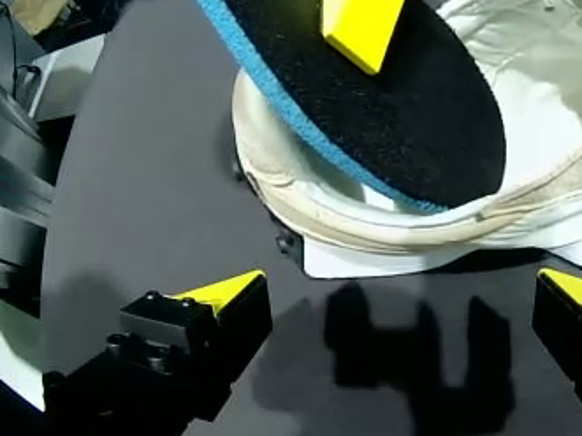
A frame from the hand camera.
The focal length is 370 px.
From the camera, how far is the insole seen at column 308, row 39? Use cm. About 7.4 cm.
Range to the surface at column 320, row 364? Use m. About 0.194 m.
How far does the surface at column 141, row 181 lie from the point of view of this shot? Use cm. About 26.6 cm.
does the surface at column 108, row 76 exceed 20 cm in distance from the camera Yes.
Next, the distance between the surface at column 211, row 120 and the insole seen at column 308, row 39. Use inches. About 7.8 in.
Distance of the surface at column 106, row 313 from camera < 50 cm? Yes.
